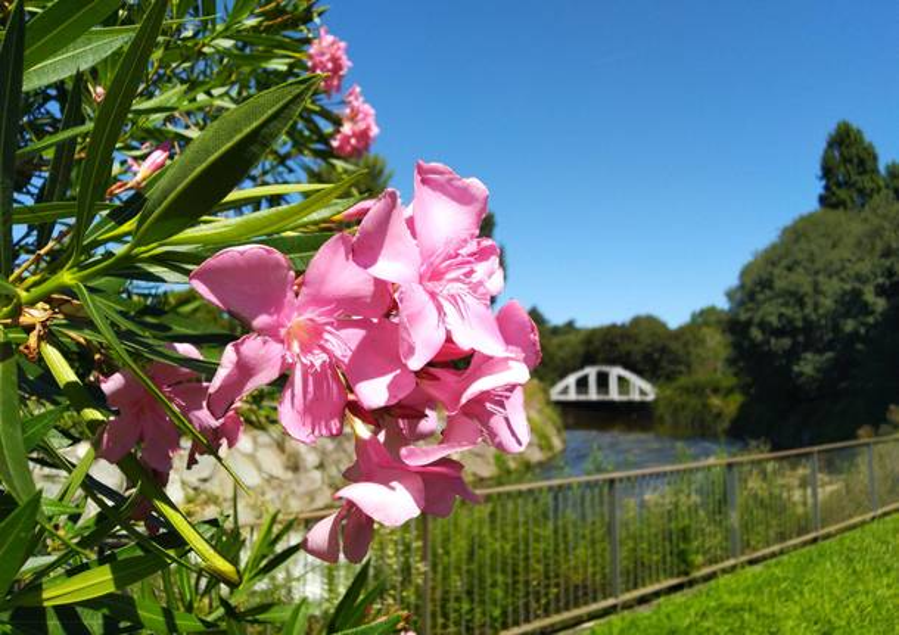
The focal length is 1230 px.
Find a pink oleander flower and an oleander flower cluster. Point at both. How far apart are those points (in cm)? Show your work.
Pink oleander flower: pixel (305, 335), depth ≈ 35.2 cm
Oleander flower cluster: pixel (363, 357), depth ≈ 35.1 cm
Offset in the image plane ≈ 1.8 cm
Depth offset = 35.2 - 35.1 = 0.1 cm
Distance = sqrt(offset in the image plane^2 + depth offset^2) = sqrt(1.8^2 + 0.1^2) = 1.8 cm
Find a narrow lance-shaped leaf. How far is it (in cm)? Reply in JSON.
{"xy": [136, 469], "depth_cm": 35.3}
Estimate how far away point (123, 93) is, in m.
0.353
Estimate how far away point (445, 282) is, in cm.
35.2
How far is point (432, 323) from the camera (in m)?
0.350
